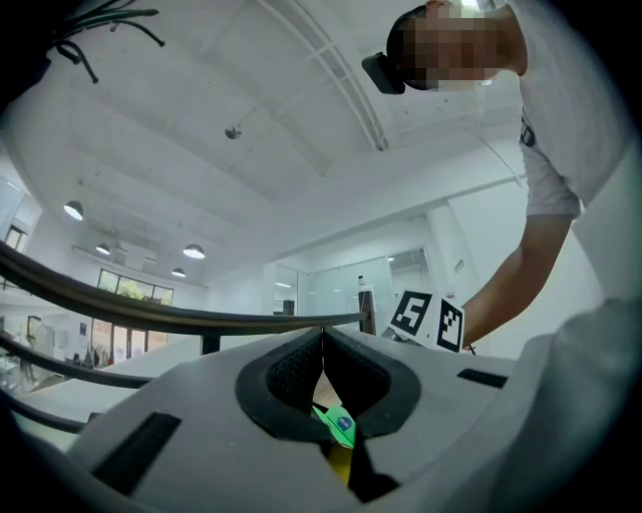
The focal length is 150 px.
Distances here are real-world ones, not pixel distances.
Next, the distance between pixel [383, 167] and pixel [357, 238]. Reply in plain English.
The distance is about 2.83 m.

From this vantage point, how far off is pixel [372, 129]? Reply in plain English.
Around 2.37 m.

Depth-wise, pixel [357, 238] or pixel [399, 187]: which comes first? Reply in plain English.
It's pixel [399, 187].

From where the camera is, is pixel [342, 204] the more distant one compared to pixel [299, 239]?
no

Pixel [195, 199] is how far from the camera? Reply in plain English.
3.73 m.

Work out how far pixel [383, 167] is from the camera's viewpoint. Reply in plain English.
About 2.65 m from the camera.

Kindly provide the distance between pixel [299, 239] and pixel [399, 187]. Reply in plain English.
My estimate is 2.35 m.

